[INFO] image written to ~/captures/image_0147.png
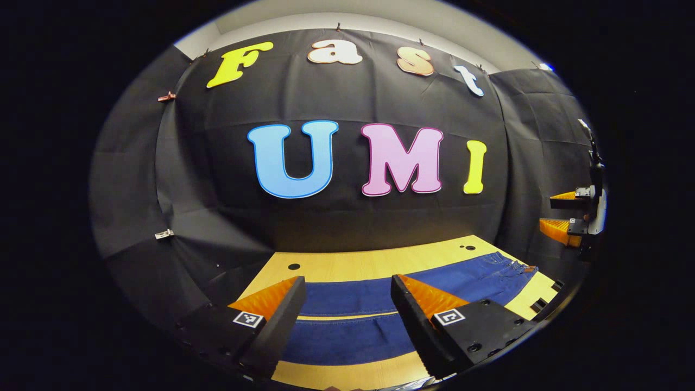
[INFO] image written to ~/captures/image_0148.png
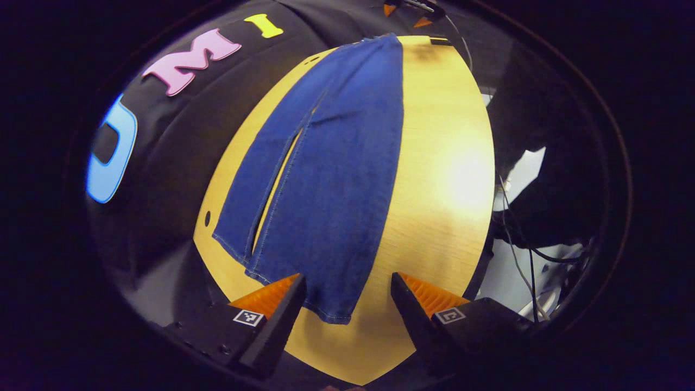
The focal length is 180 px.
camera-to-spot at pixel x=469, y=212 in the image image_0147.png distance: 679 mm
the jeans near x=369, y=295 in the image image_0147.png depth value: 428 mm
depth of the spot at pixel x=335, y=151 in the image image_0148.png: 227 mm
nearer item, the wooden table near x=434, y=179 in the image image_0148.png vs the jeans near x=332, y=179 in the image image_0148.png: The wooden table
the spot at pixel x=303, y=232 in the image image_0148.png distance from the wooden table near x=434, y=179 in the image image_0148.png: 164 mm
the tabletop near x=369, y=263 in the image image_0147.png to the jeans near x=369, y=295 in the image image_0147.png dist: 184 mm
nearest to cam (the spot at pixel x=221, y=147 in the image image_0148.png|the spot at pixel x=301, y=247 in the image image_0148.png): The spot at pixel x=301, y=247 in the image image_0148.png
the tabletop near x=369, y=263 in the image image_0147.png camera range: 607 mm
